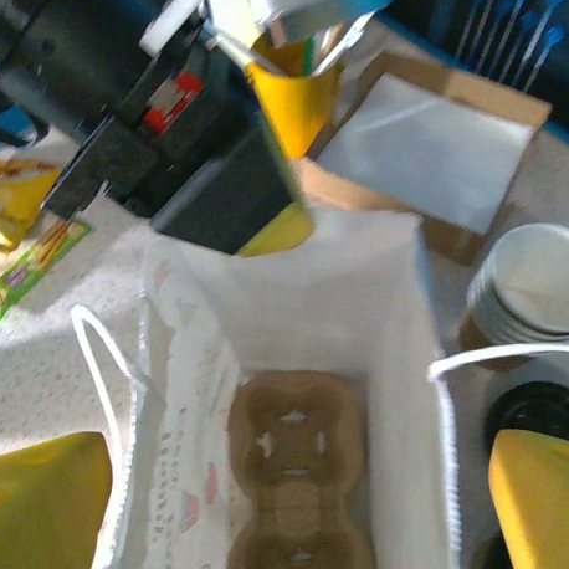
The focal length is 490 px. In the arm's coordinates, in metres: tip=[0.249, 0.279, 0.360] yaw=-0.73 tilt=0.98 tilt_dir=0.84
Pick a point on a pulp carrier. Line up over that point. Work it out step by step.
Pulp carrier: at (297, 451)
Spot straight below the gripper: (301, 531)
Offset right in the image ~ -0.002 m
Offset up in the image ~ 0.061 m
Image right, in the arm's axes = (cos(yaw), sin(yaw)) = (cos(-0.73), sin(-0.73)) = (0.745, -0.667)
Image up, in the arm's axes = (-sin(yaw), cos(yaw)) = (0.667, 0.745)
Move = offset right * image right + offset up * image up = -0.002 * (0.745, -0.667) + 0.061 * (0.667, 0.745) = (0.039, 0.047) m
Goal = tip + move = (0.249, 0.279) + (0.039, 0.047) = (0.288, 0.326) m
Length of the move = sqrt(0.039**2 + 0.047**2) = 0.061 m
Lined up to begin with (within 0.02 m)? 0.061 >= 0.02, so no
